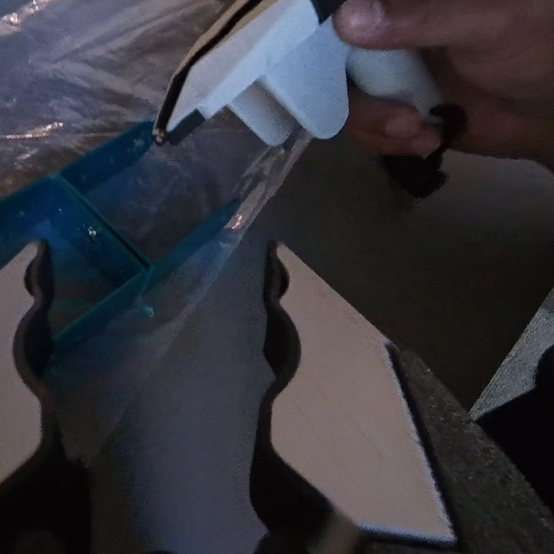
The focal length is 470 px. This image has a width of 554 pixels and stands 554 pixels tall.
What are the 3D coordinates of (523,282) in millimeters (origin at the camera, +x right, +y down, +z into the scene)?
(130, 4, 300)

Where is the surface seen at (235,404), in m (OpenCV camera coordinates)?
(-0.018, 0.050, 0.184)

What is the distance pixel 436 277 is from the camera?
27.2 centimetres

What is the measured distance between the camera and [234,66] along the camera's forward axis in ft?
0.54

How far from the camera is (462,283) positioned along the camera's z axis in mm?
279

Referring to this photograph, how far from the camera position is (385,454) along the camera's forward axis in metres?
0.08

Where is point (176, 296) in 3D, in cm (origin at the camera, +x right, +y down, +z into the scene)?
(-4.4, 0.8, 19.5)

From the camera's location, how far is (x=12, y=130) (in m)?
0.20

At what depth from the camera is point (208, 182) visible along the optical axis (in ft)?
0.77

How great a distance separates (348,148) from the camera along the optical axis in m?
0.30

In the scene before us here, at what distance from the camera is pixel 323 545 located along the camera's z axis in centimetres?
7.0

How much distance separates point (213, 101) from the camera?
0.548 ft

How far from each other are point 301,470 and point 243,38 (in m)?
0.15
